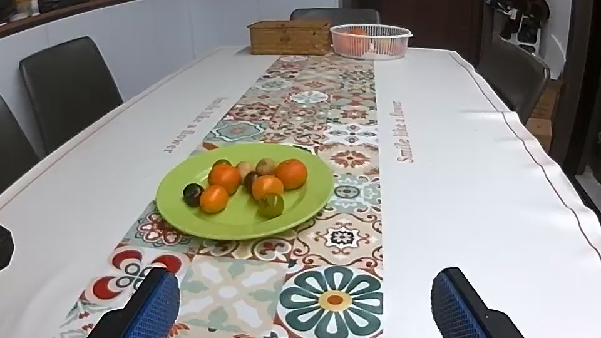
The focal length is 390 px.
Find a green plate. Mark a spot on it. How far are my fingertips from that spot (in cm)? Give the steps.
Where the fingertips would meet: pixel (309, 270), depth ≈ 12.9 cm
Green plate: pixel (238, 220), depth ≈ 43.5 cm
Forward = object depth - fingertip depth = 43.5 - 12.9 = 30.6 cm
Right of the fingertips ≈ -7.8 cm
Down from the fingertips ≈ 2.8 cm
Straight-line distance = sqrt(forward^2 + right^2 + down^2) = sqrt(30.6^2 + (-7.8)^2 + 2.8^2) = 31.7 cm
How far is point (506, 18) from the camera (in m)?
2.00
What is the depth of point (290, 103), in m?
0.80
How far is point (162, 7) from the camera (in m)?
1.82
